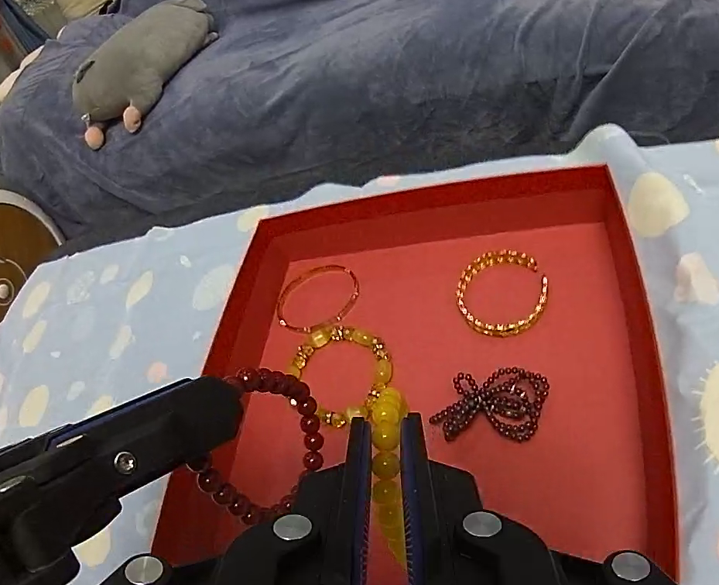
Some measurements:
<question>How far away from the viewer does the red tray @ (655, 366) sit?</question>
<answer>About 176 mm.</answer>
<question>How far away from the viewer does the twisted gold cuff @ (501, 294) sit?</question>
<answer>About 281 mm.</answer>
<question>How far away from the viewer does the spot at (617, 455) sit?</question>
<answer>About 198 mm.</answer>
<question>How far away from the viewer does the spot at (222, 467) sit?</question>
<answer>About 268 mm.</answer>
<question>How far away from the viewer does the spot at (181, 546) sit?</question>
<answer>About 222 mm.</answer>
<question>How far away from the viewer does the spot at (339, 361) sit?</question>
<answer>About 297 mm.</answer>
